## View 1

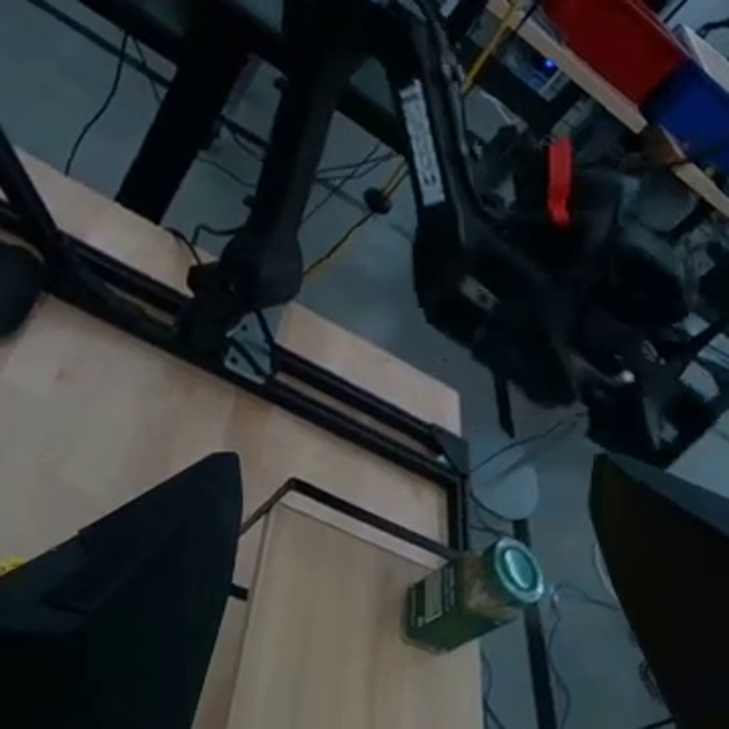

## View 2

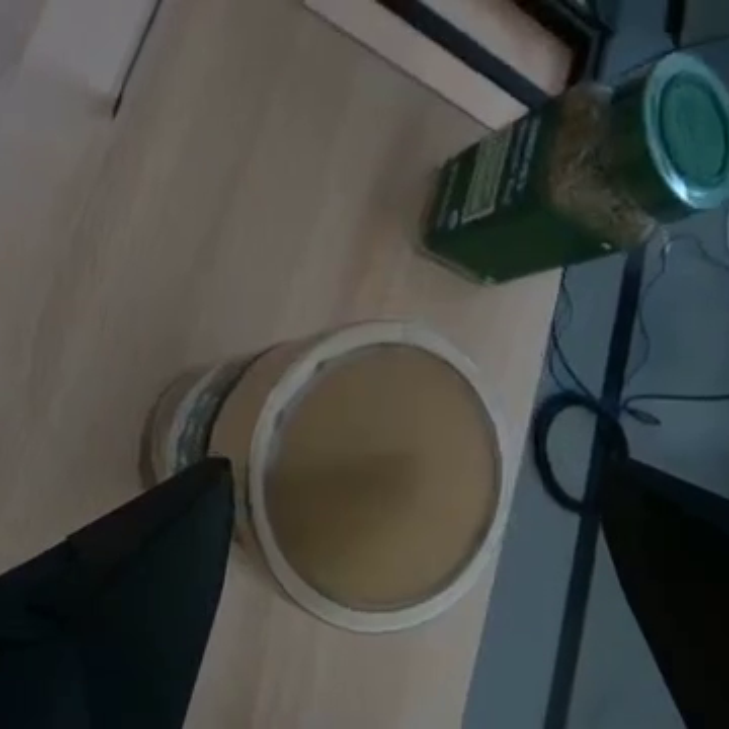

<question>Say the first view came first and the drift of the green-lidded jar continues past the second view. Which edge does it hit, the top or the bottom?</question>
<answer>The top.</answer>
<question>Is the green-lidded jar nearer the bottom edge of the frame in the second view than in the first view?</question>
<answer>No.</answer>
